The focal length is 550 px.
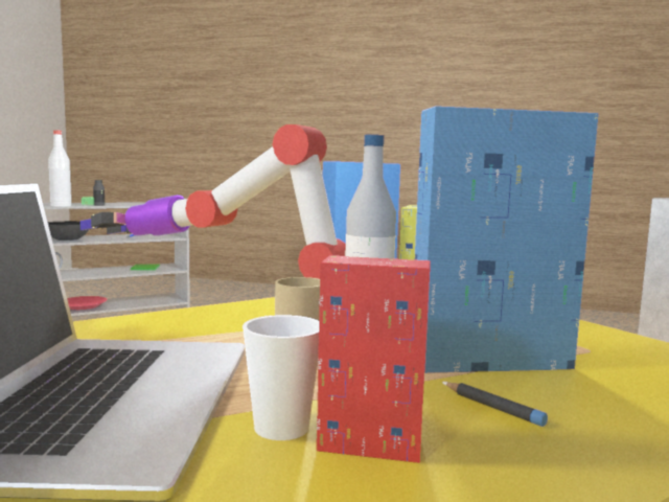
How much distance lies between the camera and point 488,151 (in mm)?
659

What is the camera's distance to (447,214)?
664 mm

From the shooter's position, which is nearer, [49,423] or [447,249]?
[49,423]

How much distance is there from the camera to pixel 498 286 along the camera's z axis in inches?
27.00

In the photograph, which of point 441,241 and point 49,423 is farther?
point 441,241

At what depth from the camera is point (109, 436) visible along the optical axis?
19.08 inches

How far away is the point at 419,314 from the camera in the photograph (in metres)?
0.459

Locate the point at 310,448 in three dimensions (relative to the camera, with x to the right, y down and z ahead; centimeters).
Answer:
(-2.1, 17.7, 49.9)

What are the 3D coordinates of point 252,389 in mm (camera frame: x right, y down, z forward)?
(-76, 129, 515)

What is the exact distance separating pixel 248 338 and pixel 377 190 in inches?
15.42

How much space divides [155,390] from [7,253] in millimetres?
239

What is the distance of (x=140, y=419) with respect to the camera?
518 mm

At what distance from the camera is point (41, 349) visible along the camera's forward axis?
0.665m

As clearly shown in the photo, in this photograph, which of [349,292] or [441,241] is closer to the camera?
[349,292]

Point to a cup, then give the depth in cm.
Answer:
(281, 373), 49.4 cm

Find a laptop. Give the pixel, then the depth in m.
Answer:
[88, 388], 0.584 m

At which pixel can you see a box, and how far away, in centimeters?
(504, 235), 67.7 centimeters

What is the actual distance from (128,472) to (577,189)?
22.78 inches

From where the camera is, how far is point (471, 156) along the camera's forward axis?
657 mm

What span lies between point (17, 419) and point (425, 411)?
1.297 ft
